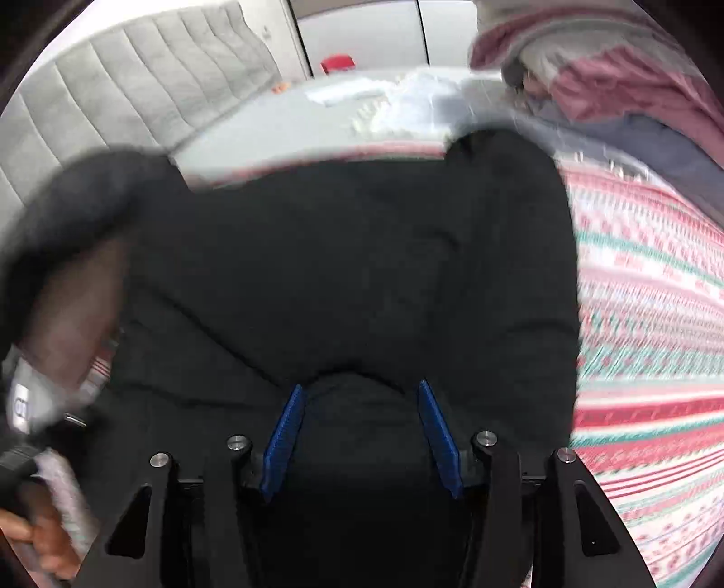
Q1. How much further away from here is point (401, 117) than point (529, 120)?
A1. About 3.9 inches

